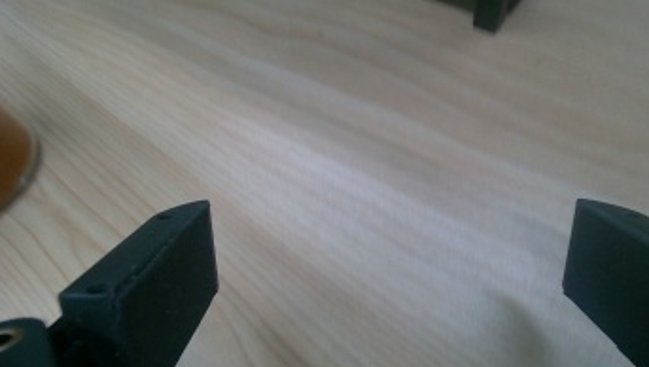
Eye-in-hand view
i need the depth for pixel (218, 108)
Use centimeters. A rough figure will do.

17

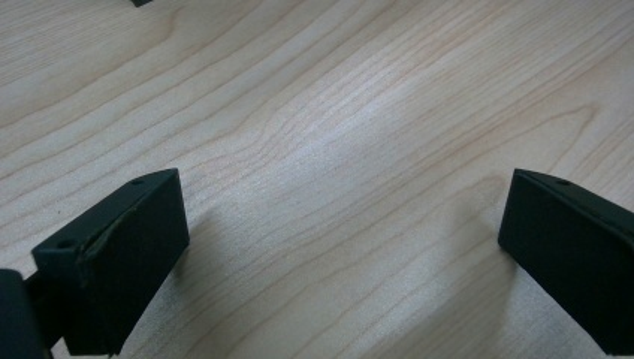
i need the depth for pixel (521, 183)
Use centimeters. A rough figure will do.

9

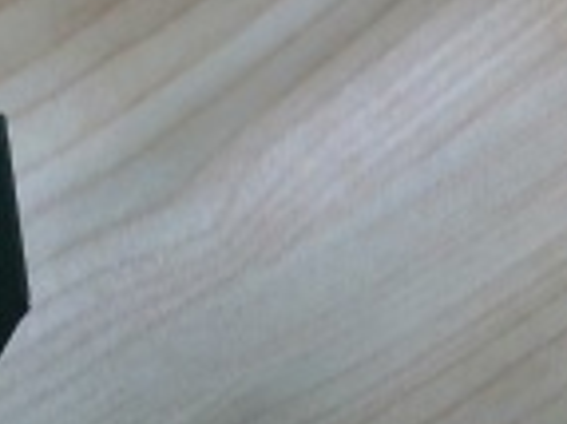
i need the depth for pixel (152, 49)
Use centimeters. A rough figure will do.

18

